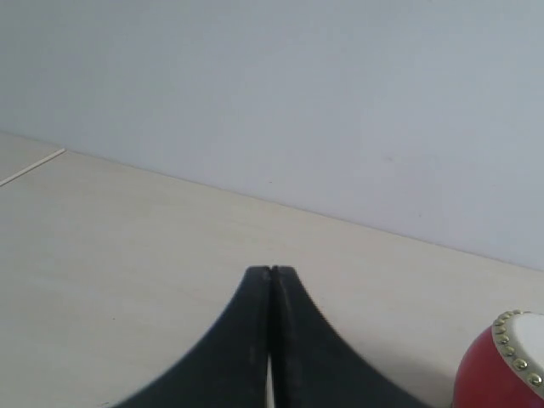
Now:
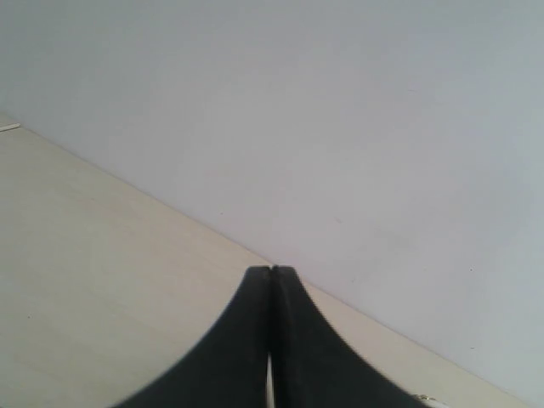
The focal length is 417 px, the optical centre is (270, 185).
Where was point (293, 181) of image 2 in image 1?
[332, 131]
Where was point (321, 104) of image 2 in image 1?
[340, 43]
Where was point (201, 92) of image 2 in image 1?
[217, 67]
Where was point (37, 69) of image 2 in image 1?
[63, 91]
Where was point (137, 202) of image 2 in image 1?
[188, 192]
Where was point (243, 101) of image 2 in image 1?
[260, 64]
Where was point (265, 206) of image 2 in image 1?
[310, 164]
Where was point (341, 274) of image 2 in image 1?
[405, 211]
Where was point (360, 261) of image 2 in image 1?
[422, 194]
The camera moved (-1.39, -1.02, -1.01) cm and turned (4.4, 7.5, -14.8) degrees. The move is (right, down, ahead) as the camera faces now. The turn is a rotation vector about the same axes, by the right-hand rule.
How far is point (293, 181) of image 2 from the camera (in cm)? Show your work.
In image 1: (332, 131)
Lens distortion: small
Without the rotation = (332, 131) rotated by (-4.4, -7.5, 14.8) degrees = (285, 174)
Disparity in x = 285 - 293 = -8 px, too small to triangulate
Depth by eye ≈ 62.9 cm
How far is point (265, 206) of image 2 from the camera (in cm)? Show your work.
In image 1: (310, 164)
Lens distortion: small
Without the rotation = (310, 164) rotated by (-4.4, -7.5, 14.8) degrees = (256, 200)
Disparity in x = 256 - 265 = -9 px, too small to triangulate
Depth by eye ≈ 65.0 cm
